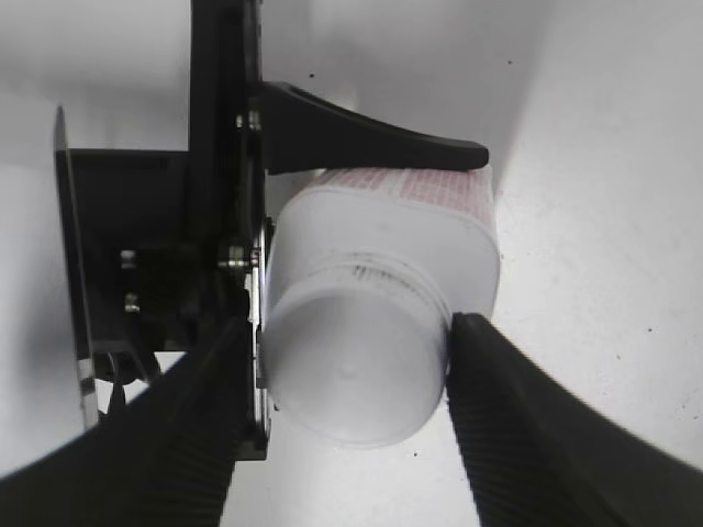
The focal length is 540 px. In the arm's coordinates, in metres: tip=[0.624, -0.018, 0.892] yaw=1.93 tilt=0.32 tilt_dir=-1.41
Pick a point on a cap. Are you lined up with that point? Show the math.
Cap: pixel (354, 368)
Spot straight below the gripper: (348, 356)
Error right in the image ≈ 0.003 m
Error up in the image ≈ 0.003 m
Image right, in the arm's axes = (cos(yaw), sin(yaw)) = (cos(1.93), sin(1.93)) = (-0.352, 0.936)
Image up, in the arm's axes = (-sin(yaw), cos(yaw)) = (-0.936, -0.352)
Move = error right × image right + error up × image up = 0.003 × (-0.352, 0.936) + 0.003 × (-0.936, -0.352) = (-0.004, 0.002) m
New position = tip + move = (0.624, -0.018) + (-0.004, 0.002) = (0.620, -0.016) m
Length of the move = √((-0.004)² + 0.002²) = 0.004 m
Lined up (within 0.02 m)? 0.004 < 0.02, so yes
